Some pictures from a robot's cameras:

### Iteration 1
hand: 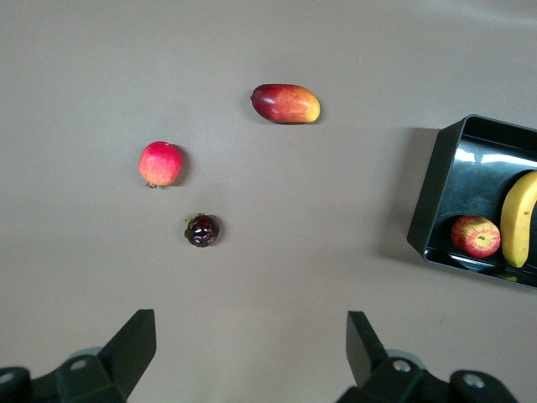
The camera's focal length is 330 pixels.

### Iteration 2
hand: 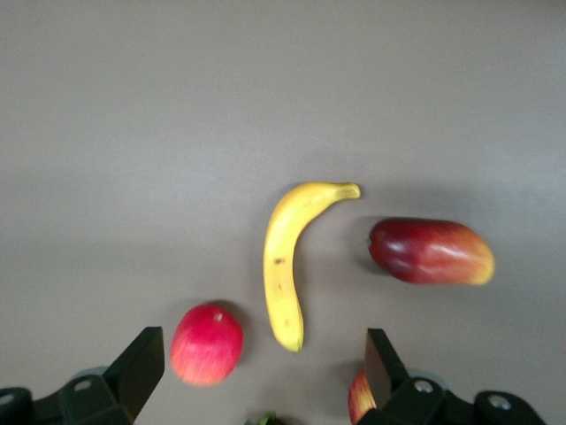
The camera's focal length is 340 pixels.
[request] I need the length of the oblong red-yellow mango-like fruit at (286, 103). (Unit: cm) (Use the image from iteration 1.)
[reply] 11.9
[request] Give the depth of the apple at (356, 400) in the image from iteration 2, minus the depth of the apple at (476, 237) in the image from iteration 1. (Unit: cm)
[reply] -20.7
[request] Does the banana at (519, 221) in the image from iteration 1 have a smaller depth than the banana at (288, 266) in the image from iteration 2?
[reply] nope
